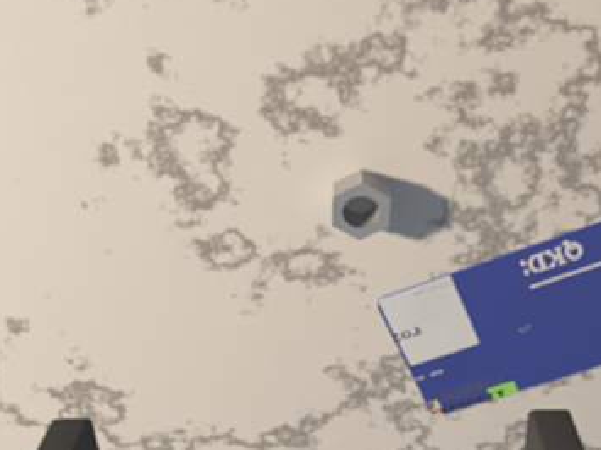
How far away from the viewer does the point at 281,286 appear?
0.215 metres

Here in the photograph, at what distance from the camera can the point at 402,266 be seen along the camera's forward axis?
20.9 centimetres

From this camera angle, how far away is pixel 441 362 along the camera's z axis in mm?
226

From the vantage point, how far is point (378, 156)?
0.622 ft

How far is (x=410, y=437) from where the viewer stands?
0.246 m

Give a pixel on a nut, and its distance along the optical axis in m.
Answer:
(364, 219), 0.196 m

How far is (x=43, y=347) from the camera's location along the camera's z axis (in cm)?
23.1

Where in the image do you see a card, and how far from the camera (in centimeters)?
[535, 313], 21.4 centimeters
